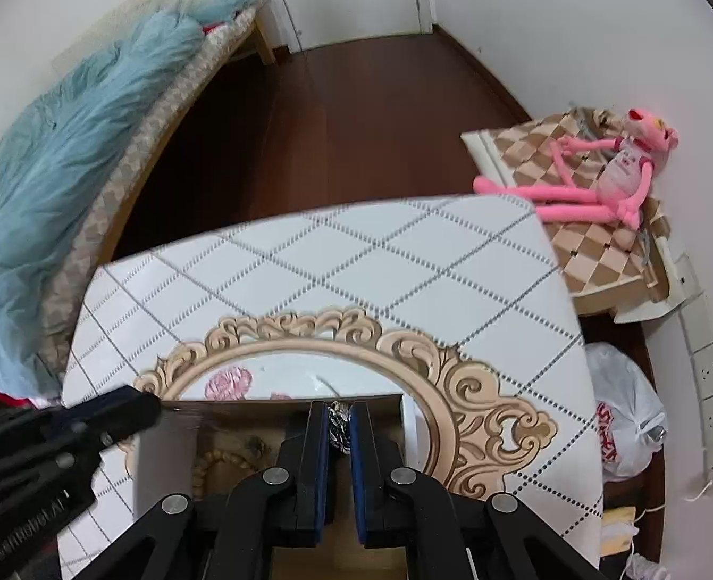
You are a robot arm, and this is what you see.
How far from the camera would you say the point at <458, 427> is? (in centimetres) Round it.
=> Roughly 21 cm.
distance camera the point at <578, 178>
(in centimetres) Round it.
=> It's about 58 cm away.
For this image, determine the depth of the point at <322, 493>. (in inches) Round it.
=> Looks like 3 in.
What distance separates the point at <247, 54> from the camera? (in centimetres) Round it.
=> Depth: 171 cm.
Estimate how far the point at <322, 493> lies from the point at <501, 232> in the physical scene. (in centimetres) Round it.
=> It's about 28 cm.
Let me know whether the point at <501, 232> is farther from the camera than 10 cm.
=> yes
